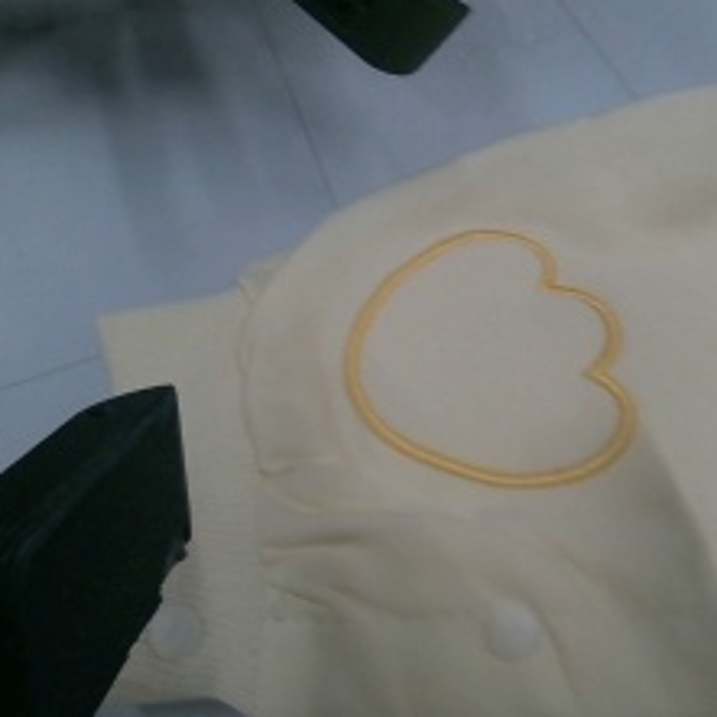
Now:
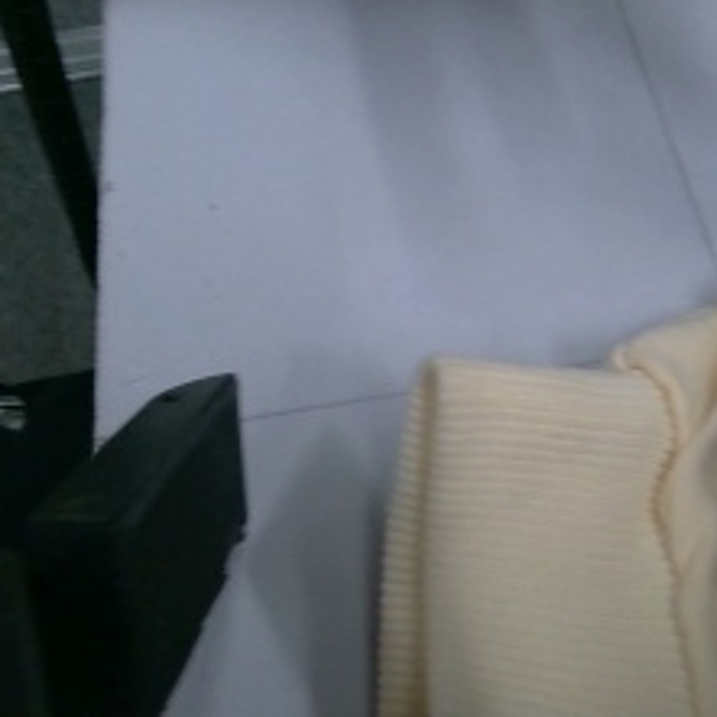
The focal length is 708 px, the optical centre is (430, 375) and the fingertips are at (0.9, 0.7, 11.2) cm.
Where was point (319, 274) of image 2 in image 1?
[88, 283]
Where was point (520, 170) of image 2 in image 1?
[215, 193]
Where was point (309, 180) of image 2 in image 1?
[82, 226]
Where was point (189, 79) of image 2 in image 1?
[3, 180]
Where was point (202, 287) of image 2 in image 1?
[14, 306]
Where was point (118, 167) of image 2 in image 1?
out of view
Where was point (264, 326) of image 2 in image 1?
[52, 321]
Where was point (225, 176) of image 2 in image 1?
[28, 235]
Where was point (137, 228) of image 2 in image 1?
out of view
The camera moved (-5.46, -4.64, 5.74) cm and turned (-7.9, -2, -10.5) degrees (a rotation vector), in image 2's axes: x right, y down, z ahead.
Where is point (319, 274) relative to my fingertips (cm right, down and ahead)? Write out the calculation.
Same point in image 1: (88, 283)
Lens distortion: small
Corrected for the turn = (88, 283) rotated by (7.9, 2, 10.5) degrees = (139, 124)
Parallax in x = 139 - 319 = -180 px
Pixels from centre = 139 - 430 = -291 px
Depth = (focal length * move right - pixels from centre * move ahead) / parallax = (708 * (-5.46) - (-291) * 5.74) / (-180) = (-3865.68 - (-1670.34)) / (-180) = -2195.34 / (-180) = 12.2 cm
Right of the camera = (x - centre x) * depth / focal length = (319 - 430) * 12.2 / 708 = -1.9 cm
Down from the camera = (y - centre y) * depth / focal length = (274 - 375) * 12.2 / 708 = -1.7 cm
Offset = (right, down, depth) - fingertips = (-1.9, -1.7, 12.2) - (0.9, 0.7, 11.2) = (-2.8, -2.4, 1.0) cm
Would closing now pinch that exact spot? no
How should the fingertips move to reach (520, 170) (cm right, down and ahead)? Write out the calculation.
Same point in image 1: (215, 193)
Lens distortion: small
Corrected for the turn = (215, 193) rotated by (7.9, 2, 10.5) degrees = (279, 51)
Parallax in x = 279 - 520 = -241 px
Pixels from centre = 279 - 430 = -151 px
Depth = (focal length * move right - pixels from centre * move ahead) / parallax = (708 * (-5.46) - (-151) * 5.74) / (-241) = (-3865.68 - (-866.74)) / (-241) = -2998.94 / (-241) = 12.4 cm
Right of the camera = (x - centre x) * depth / focal length = (520 - 430) * 12.4 / 708 = 1.6 cm
Down from the camera = (y - centre y) * depth / focal length = (170 - 375) * 12.4 / 708 = -3.6 cm
Offset = (right, down, depth) - fingertips = (1.6, -3.6, 12.4) - (0.9, 0.7, 11.2) = (0.7, -4.3, 1.2) cm
Would closing now pinch that exact spot? no
